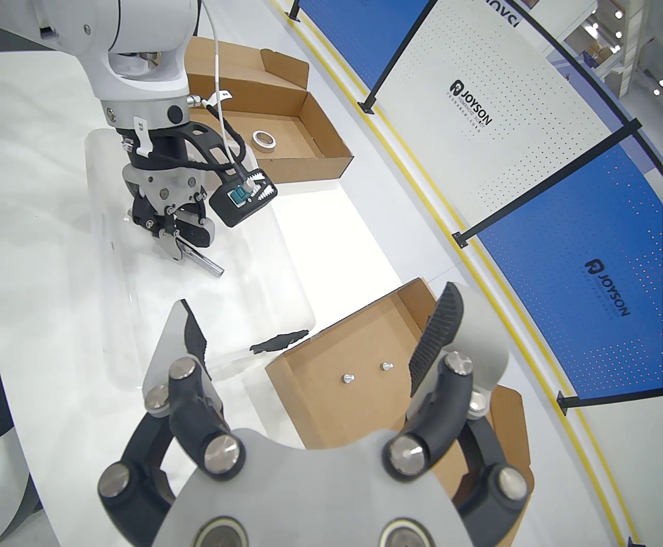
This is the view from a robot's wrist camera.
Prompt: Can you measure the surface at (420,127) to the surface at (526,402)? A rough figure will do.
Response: 81 in

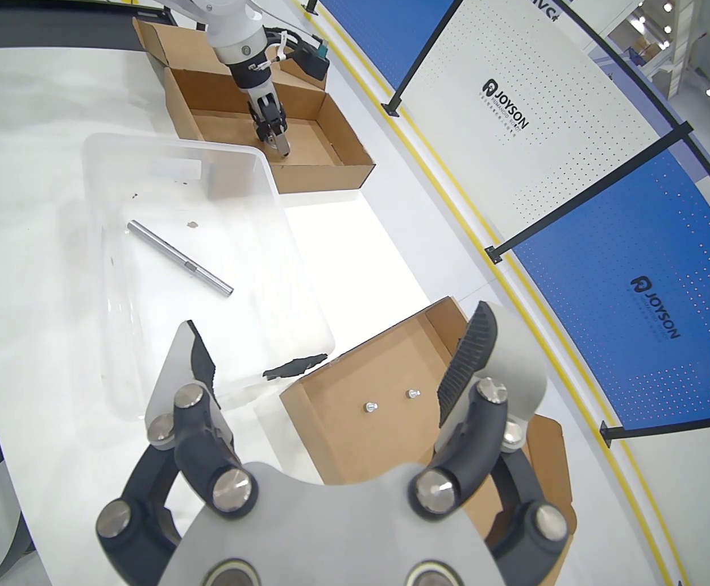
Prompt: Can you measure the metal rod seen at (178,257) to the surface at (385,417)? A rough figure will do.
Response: 14 in

